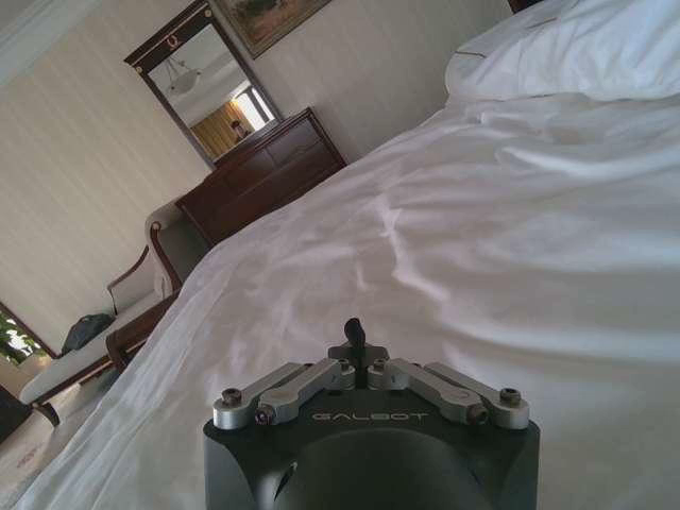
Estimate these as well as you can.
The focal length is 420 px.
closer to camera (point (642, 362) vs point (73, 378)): point (642, 362)
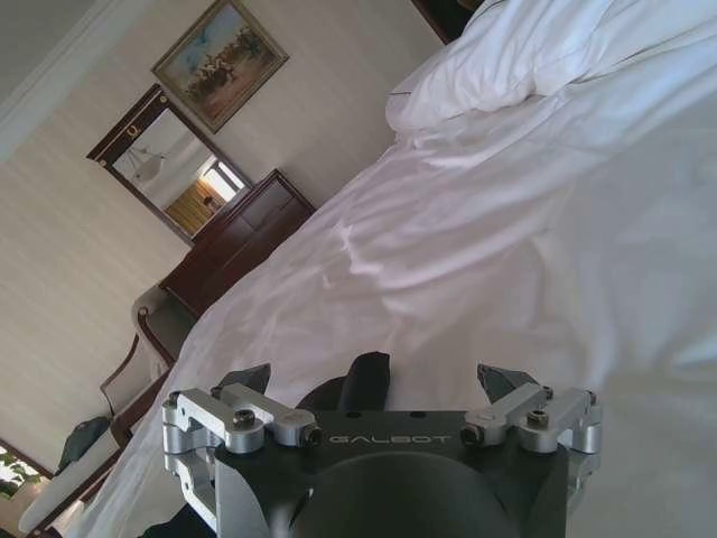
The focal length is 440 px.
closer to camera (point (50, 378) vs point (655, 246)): point (655, 246)
